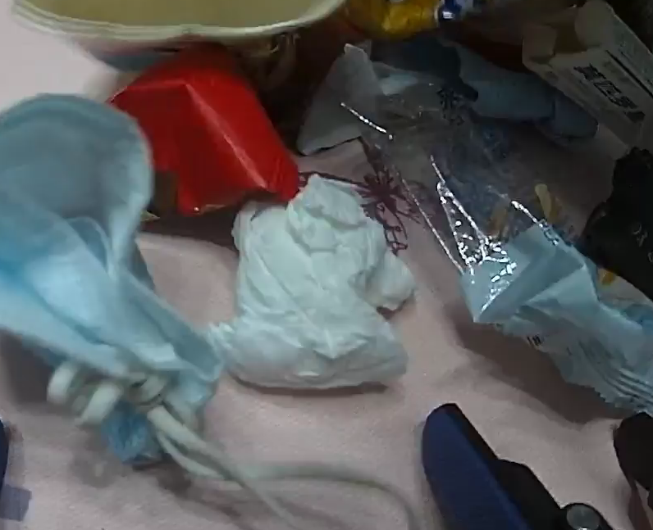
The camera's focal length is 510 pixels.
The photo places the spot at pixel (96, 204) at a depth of 3 inches.
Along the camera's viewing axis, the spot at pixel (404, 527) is 4 inches out.
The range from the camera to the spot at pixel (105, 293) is 3 inches.
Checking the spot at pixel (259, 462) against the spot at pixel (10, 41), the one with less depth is the spot at pixel (259, 462).
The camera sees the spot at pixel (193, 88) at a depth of 5 inches.
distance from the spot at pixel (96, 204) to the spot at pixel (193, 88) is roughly 2 inches
